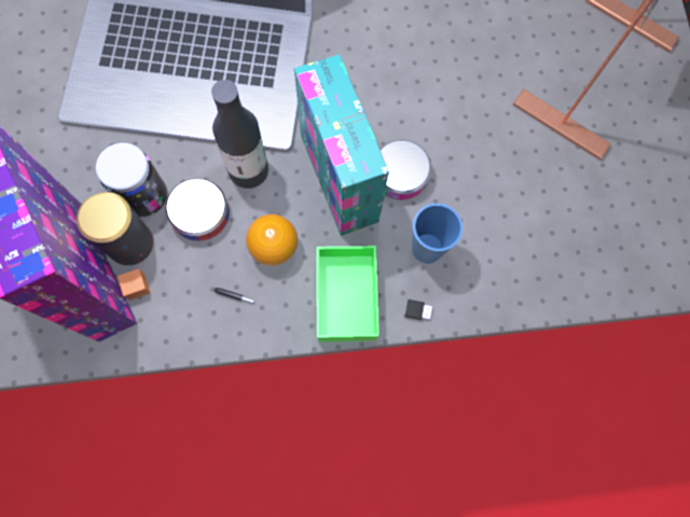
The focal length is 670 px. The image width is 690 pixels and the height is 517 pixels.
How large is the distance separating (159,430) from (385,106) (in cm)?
97.0

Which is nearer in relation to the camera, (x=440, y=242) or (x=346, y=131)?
(x=346, y=131)

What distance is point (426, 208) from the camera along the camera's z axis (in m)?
0.890

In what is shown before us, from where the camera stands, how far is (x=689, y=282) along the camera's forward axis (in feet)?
3.190

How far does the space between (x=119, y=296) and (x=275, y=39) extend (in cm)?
45.8

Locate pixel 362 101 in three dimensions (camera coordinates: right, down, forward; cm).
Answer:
(2.8, -24.2, 104.0)

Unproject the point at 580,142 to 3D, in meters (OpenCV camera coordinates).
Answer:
(0.360, -0.177, 1.016)

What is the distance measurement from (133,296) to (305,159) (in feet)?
1.032

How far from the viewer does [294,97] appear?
1026 millimetres

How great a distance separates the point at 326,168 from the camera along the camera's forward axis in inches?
34.42

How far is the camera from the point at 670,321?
5.485ft

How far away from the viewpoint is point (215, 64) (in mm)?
1038

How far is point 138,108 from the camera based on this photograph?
1016 mm

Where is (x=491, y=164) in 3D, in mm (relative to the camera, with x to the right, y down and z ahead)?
(222, -144, 1016)

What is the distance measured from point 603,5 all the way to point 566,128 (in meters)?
0.235

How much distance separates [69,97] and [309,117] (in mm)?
403

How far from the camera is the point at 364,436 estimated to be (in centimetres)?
158.6

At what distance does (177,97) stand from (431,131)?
387 mm

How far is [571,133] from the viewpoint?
102.0 cm
